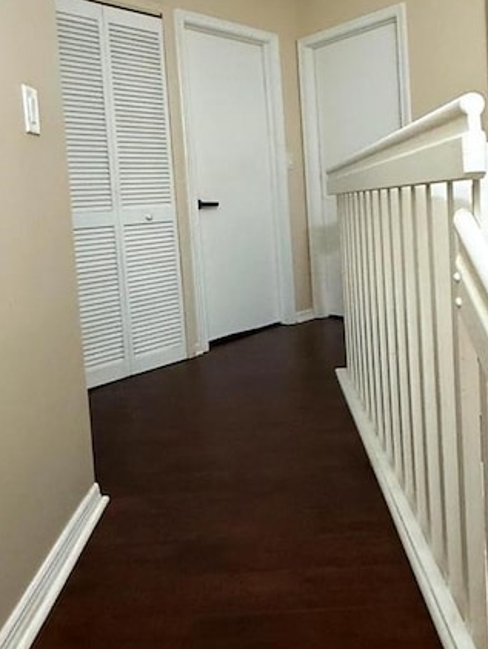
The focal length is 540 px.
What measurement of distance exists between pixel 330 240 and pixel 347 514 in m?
2.37

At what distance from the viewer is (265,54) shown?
3.23m

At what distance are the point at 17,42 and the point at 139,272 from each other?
1.68 m

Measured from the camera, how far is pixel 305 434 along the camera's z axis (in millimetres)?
2049

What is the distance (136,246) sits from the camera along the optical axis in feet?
9.18

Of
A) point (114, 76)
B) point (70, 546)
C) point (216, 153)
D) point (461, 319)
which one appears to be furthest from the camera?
point (216, 153)

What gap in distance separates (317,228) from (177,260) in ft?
3.63

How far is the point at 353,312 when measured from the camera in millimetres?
2113

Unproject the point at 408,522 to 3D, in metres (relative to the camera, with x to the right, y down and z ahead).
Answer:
(0.40, 0.46, 1.40)

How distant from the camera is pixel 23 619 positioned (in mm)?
1234

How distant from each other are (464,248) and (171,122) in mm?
2353

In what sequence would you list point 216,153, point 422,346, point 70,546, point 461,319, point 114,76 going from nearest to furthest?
1. point 461,319
2. point 422,346
3. point 70,546
4. point 114,76
5. point 216,153

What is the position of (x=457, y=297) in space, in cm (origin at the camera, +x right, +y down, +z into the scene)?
(37, -5, 92)

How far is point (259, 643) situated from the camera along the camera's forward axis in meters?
1.18

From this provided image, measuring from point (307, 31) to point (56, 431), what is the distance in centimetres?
301

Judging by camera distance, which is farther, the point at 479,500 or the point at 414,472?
the point at 414,472

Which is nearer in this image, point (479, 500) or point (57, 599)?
point (479, 500)

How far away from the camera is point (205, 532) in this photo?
1546mm

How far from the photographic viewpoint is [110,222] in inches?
104

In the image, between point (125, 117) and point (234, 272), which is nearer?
point (125, 117)

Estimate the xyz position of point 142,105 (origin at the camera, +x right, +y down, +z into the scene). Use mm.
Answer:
(-539, -1177, 2715)

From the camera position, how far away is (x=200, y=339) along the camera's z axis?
3.16m

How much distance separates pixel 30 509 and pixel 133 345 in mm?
1605
